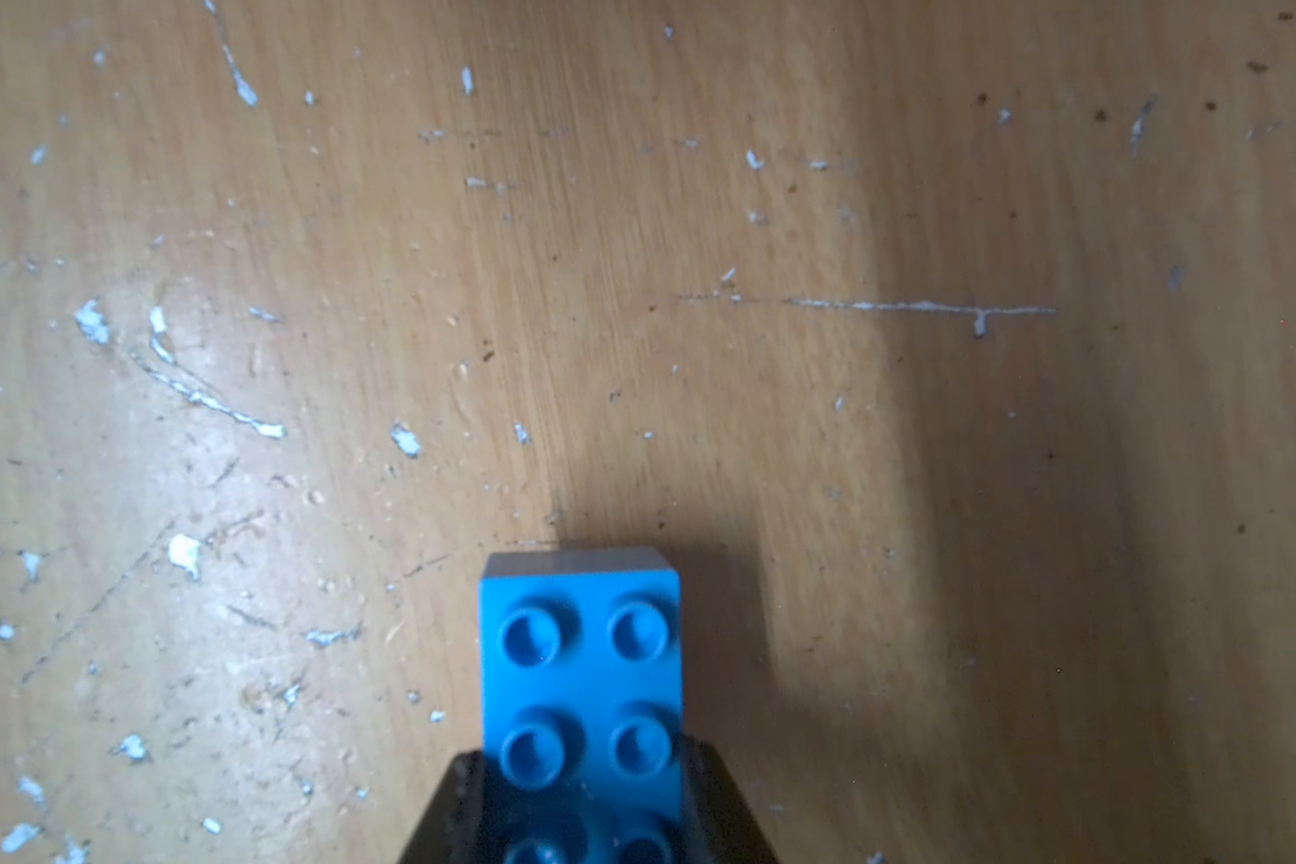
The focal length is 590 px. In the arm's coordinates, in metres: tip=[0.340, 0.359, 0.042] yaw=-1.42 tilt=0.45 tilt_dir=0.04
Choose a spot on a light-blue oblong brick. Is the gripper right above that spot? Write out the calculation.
Light-blue oblong brick: at (581, 656)
Spot straight below the gripper: (566, 784)
Gap right in the image ≈ 0.001 m
Gap up in the image ≈ 0.023 m
Image right, in the arm's axes = (cos(yaw), sin(yaw)) = (cos(-1.42), sin(-1.42)) = (0.150, -0.989)
Image up, in the arm's axes = (-sin(yaw), cos(yaw)) = (0.989, 0.150)
Move = gap right × image right + gap up × image up = 0.001 × (0.150, -0.989) + 0.023 × (0.989, 0.150) = (0.023, 0.002) m
Goal = tip + move = (0.340, 0.359) + (0.023, 0.002) = (0.363, 0.361) m
Length of the move = √(0.023² + 0.002²) = 0.023 m
Lined up (within 0.02 m)? 0.023 ≥ 0.02, so no
